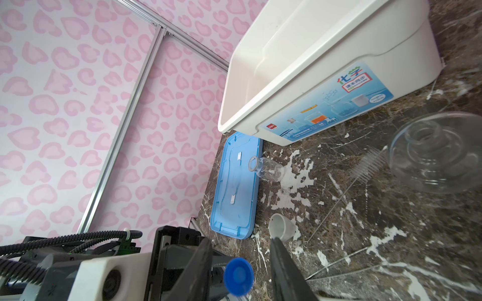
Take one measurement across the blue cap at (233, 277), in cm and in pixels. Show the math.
Physical span ≈ 1.6 cm
Edge pixels: (223, 277), (253, 277)
Apparent span = 253 − 223 = 30 px
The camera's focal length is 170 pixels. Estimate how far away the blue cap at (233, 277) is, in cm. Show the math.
Distance from the camera = focal length × physical span ÷ apparent span = 170 × 1.6 ÷ 30 = 9.1 cm
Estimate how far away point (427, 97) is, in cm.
22.1
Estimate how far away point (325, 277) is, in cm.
25.6
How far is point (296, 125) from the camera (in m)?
0.317
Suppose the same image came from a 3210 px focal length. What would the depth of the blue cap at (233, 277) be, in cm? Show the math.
Distance from the camera = focal length × physical span ÷ apparent span = 3210 × 1.6 ÷ 30 = 171.2 cm
